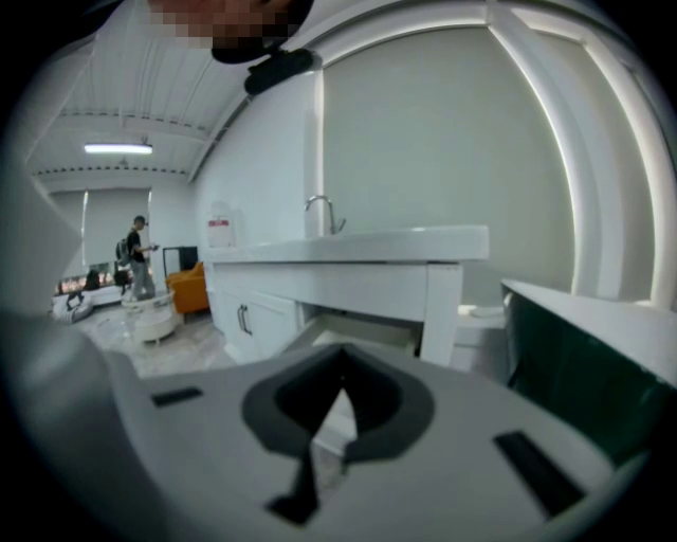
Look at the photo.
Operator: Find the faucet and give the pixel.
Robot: (334, 227)
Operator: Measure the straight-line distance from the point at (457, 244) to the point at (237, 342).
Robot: 35.5 inches
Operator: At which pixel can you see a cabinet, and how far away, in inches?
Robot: (249, 307), 20.5 inches
